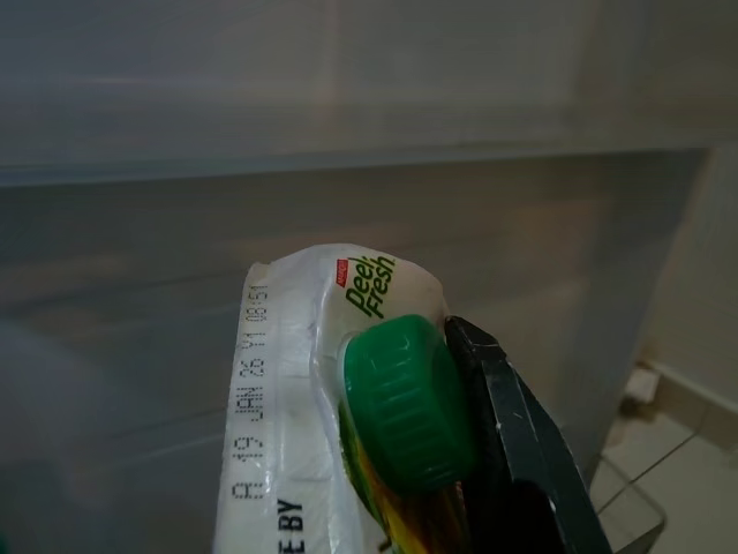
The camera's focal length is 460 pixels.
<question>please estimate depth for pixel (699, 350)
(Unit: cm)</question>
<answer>Approx. 87.9 cm</answer>
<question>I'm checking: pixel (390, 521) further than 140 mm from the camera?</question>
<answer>No</answer>
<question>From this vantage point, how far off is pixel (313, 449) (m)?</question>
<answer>Approx. 0.065 m</answer>
